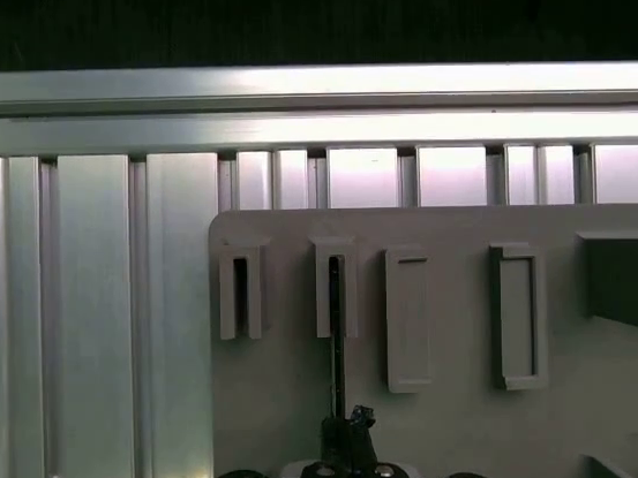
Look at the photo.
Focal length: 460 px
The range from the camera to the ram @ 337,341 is 17.6 centimeters.
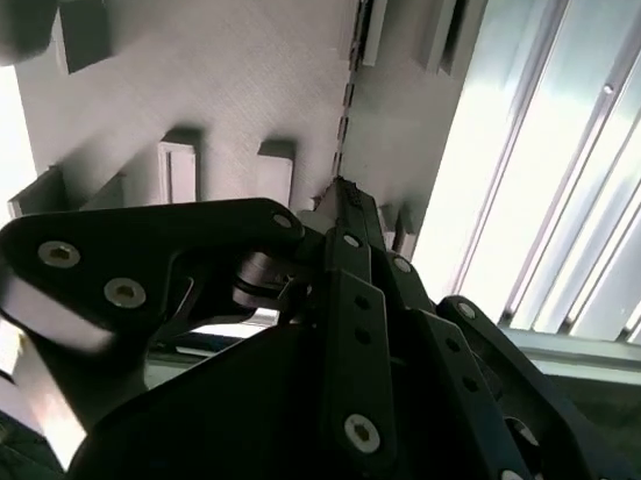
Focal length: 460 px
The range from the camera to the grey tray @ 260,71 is 20.9 centimeters.
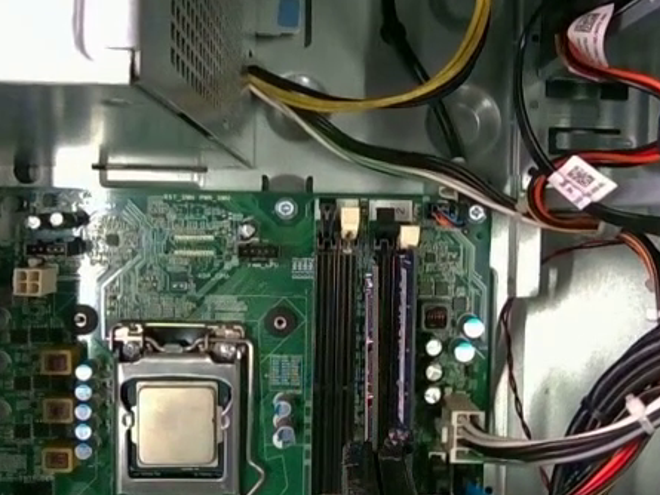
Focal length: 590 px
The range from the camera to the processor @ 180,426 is 22.0 centimeters.
